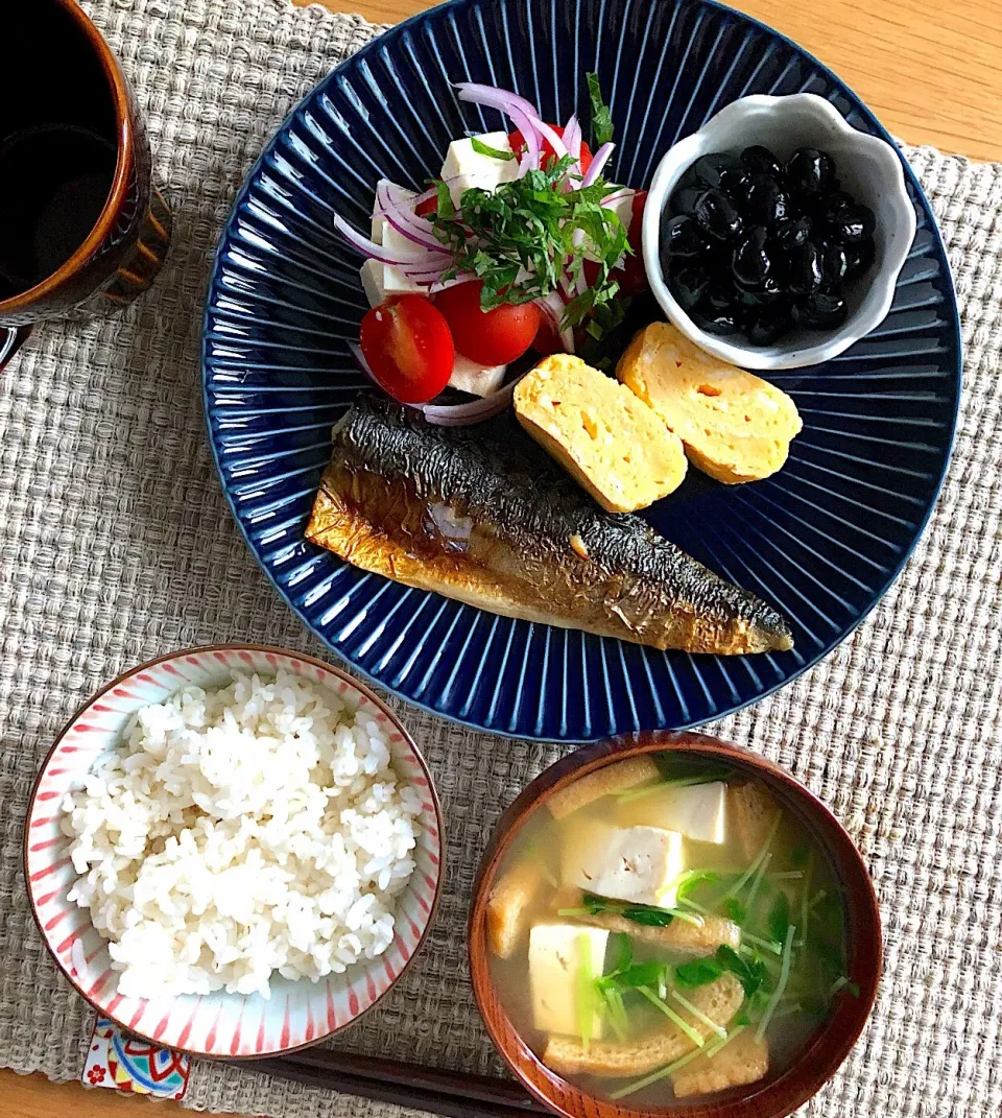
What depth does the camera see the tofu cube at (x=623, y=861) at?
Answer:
46.6 cm
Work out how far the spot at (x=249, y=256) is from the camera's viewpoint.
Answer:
46.9 cm
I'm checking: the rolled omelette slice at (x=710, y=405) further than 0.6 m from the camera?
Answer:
No
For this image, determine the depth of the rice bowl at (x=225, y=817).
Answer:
45.7 cm
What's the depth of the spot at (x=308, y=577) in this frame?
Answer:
47.4 cm
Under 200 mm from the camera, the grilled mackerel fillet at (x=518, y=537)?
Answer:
No
